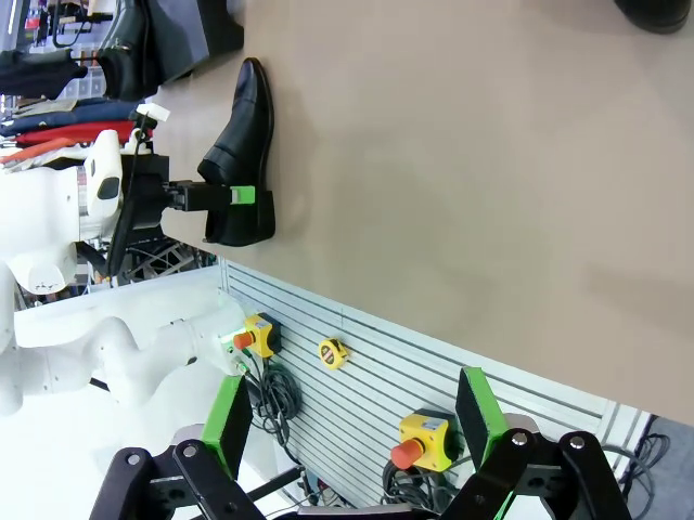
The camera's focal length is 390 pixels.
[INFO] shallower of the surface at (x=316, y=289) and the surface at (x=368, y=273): The surface at (x=368, y=273)
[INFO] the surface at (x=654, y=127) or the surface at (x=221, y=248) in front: The surface at (x=654, y=127)
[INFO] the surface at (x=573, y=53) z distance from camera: 9 in
